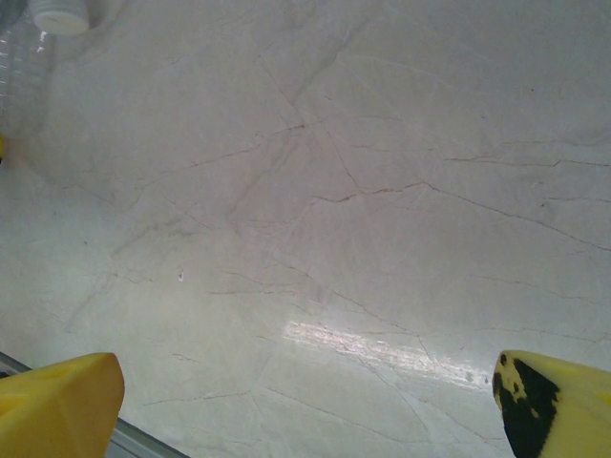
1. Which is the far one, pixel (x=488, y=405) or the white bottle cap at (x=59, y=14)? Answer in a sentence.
Of pixel (x=488, y=405) and the white bottle cap at (x=59, y=14), the camera is farther from the white bottle cap at (x=59, y=14).
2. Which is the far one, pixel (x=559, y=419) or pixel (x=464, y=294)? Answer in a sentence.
Of pixel (x=559, y=419) and pixel (x=464, y=294), the camera is farther from pixel (x=464, y=294).
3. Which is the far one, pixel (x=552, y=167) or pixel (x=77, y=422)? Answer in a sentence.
Of pixel (x=552, y=167) and pixel (x=77, y=422), the camera is farther from pixel (x=552, y=167).
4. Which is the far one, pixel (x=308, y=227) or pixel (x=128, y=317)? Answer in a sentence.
Of pixel (x=308, y=227) and pixel (x=128, y=317), the camera is farther from pixel (x=128, y=317).
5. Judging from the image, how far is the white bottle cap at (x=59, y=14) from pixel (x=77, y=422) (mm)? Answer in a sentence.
Between the white bottle cap at (x=59, y=14) and pixel (x=77, y=422), the distance is 326 millimeters.
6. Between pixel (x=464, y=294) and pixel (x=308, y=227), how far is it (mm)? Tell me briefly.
Going straight from pixel (x=308, y=227) to pixel (x=464, y=294) covers 99 millimeters.
